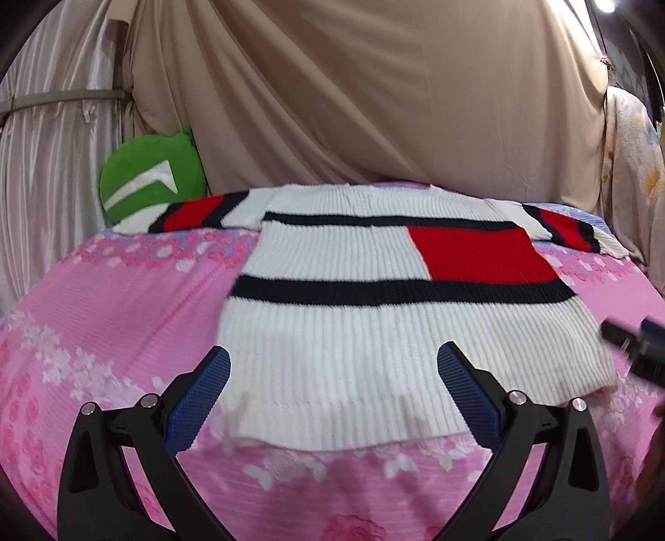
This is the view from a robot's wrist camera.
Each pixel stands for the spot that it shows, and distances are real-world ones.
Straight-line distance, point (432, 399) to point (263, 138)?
roughly 0.629 m
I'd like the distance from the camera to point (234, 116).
I'd estimate 0.525 m.
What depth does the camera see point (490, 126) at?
The depth is 0.443 m.
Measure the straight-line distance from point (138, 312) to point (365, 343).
The distance is about 0.256 m.
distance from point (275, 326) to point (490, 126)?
The distance is about 0.616 m.
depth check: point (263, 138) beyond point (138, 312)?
Yes
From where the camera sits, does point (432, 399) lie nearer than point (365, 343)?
Yes
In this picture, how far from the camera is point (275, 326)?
The camera is 0.216 m from point (275, 326).
